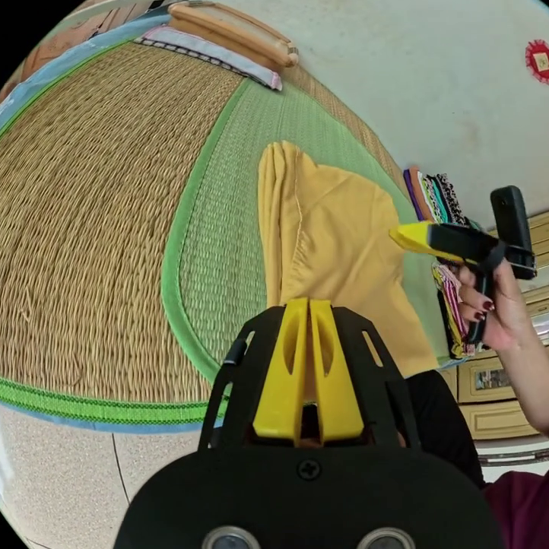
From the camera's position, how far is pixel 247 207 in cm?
29.1

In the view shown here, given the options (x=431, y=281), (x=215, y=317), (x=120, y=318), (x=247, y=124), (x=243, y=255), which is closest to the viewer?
(x=120, y=318)

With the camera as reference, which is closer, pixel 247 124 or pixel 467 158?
pixel 247 124

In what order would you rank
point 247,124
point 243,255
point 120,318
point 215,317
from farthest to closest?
point 247,124, point 243,255, point 215,317, point 120,318

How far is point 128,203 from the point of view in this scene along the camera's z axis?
0.649 feet

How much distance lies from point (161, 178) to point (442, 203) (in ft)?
4.415

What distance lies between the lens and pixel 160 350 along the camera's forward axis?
0.171 meters

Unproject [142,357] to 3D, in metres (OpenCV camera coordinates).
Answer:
(-0.117, 0.066, 0.160)

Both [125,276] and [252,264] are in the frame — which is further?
[252,264]

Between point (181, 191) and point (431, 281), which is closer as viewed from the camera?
point (181, 191)

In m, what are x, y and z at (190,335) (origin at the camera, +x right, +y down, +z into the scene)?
(-0.079, 0.054, 0.187)

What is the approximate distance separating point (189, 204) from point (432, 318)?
0.905 meters

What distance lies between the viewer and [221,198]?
0.269m

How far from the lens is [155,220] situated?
212 mm

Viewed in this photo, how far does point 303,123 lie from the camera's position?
51.2 centimetres

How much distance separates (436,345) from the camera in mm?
664

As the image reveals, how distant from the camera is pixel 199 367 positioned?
0.585 feet

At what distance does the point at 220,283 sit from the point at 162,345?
8.5 cm

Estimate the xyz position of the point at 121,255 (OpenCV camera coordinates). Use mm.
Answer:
(-147, -22, 180)

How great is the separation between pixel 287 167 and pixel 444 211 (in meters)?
1.128

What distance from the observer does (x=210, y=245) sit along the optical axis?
0.237 metres

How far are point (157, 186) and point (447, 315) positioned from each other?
3.804ft

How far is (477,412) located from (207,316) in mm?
2486
